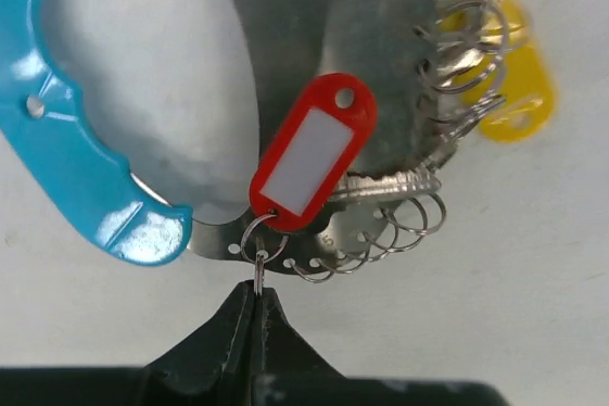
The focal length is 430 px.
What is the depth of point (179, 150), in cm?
14.3
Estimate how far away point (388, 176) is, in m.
0.135
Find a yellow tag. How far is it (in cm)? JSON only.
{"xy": [528, 89], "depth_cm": 12.5}
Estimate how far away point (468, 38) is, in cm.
11.7
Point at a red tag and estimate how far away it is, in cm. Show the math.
Pixel: (330, 122)
Edges: (271, 212), (359, 80)
Apparent size = sqrt((359 - 271)^2 + (212 - 80)^2) = 159 px
Actual size ≈ 4.5 cm
Depth = focal length * actual size / apparent size = 430 * 4.5 / 159 = 12.2 cm
